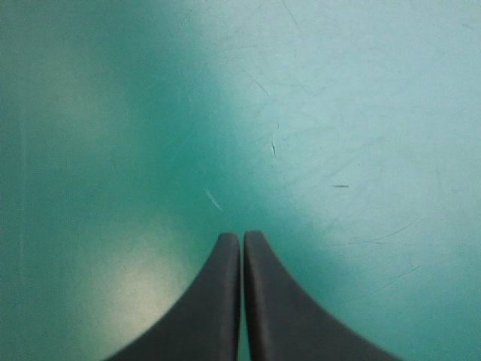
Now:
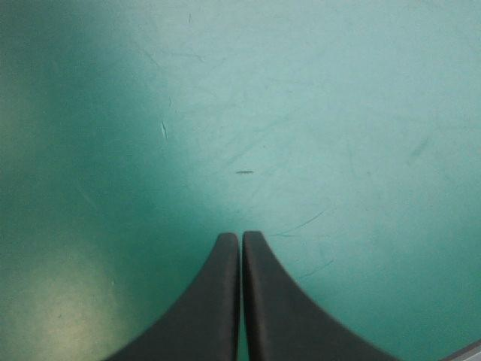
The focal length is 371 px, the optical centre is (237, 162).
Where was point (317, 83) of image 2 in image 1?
[409, 108]
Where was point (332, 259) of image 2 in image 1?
[419, 265]
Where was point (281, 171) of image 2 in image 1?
[373, 186]
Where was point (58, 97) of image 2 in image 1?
[189, 121]
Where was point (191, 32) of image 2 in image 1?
[295, 65]
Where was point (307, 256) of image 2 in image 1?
[395, 261]
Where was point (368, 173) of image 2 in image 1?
[455, 191]
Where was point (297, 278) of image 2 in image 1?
[387, 279]
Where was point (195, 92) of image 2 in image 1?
[298, 117]
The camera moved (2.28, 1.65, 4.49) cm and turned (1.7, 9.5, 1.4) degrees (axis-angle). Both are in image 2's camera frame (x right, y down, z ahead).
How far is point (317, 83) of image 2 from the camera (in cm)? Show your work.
In image 1: (409, 108)
Lens distortion: small
Corrected for the turn = (409, 108) rotated by (-1.7, -9.5, -1.4) degrees = (337, 119)
Shift in y = 119 − 83 = 36 px
Pixels from centre = 119 − 162 = -43 px
Depth = (focal length × move down − pixels from centre × move ahead) / shift = (371 × 1.65 − (-43) × 4.49) / 36 = (612.15 − (-193.07)) / 36 = 805.22 / 36 = 22.4 cm
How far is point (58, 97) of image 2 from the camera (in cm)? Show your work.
In image 1: (189, 121)
Lens distortion: small
Corrected for the turn = (189, 121) rotated by (-1.7, -9.5, -1.4) degrees = (124, 133)
Shift in x = 124 − 58 = 66 px
Pixels from centre = 124 − 237 = -113 px
Depth = (focal length × move right − pixels from centre × move ahead) / shift = (371 × 2.28 − (-113) × 4.49) / 66 = (845.88 − (-507.37)) / 66 = 1353.25 / 66 = 20.5 cm
